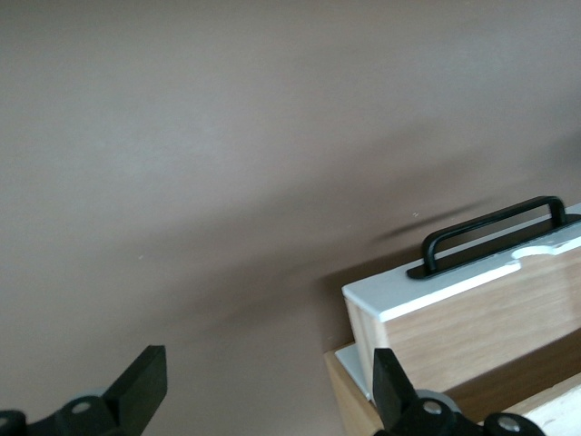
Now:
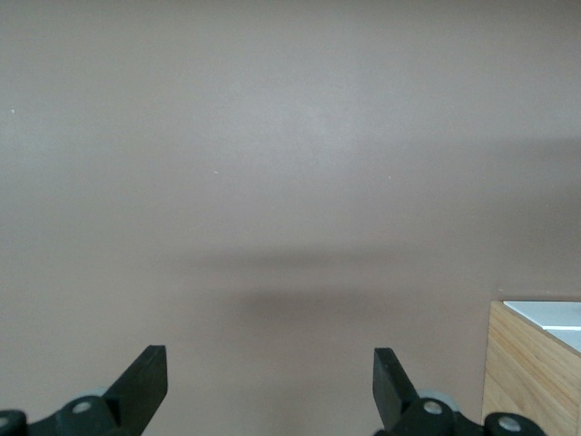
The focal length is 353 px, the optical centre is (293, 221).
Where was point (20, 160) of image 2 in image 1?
out of view
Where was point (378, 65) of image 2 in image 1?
[64, 117]
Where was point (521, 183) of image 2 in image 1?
[309, 212]
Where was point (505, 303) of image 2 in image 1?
[335, 354]
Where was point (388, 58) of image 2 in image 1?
[77, 103]
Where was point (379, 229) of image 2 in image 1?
[153, 327]
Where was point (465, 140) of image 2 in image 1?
[223, 182]
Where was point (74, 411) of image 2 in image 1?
on the gripper
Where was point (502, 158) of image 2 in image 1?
[277, 190]
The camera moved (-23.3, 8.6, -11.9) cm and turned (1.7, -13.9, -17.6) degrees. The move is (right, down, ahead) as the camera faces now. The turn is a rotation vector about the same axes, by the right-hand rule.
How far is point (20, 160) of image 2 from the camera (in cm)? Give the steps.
In image 1: out of view, so can't triangulate
Estimated depth ≈ 56.1 cm
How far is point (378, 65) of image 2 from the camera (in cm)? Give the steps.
In image 1: (64, 117)
Lens distortion: small
Without the rotation = (64, 117) rotated by (-1.7, 13.9, 17.6) degrees = (206, 93)
Parallax in x = 206 - 378 = -172 px
Pixels from centre = 206 - 293 = -87 px
Depth = (focal length · move right - pixels from centre · move ahead) / parallax = (353 · (-23.3) - (-87) · (-11.9)) / (-172) = (-8224.9 - 1035.3) / (-172) = -9260.2 / (-172) = 53.8 cm
